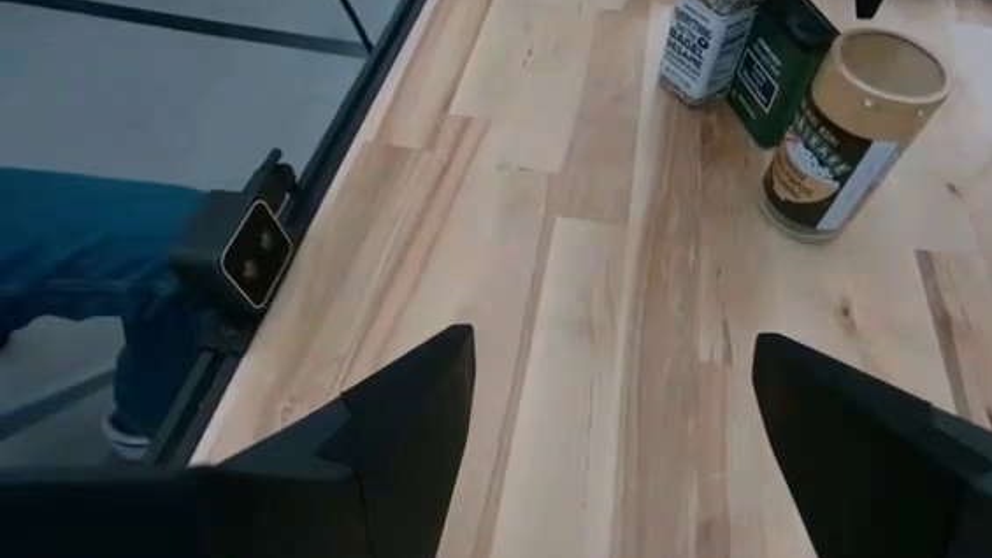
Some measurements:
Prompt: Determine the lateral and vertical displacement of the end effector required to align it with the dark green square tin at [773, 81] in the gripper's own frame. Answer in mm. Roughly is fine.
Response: right: 123 mm / up: 33 mm

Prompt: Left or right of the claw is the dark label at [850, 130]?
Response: right

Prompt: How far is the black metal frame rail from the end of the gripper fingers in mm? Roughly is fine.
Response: approximately 304 mm

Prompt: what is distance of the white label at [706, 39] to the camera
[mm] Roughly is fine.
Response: approximately 368 mm

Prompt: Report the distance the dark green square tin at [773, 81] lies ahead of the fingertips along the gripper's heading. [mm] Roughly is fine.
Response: approximately 282 mm

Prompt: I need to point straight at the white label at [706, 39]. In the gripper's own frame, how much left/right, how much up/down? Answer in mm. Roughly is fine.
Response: right: 82 mm / up: 58 mm

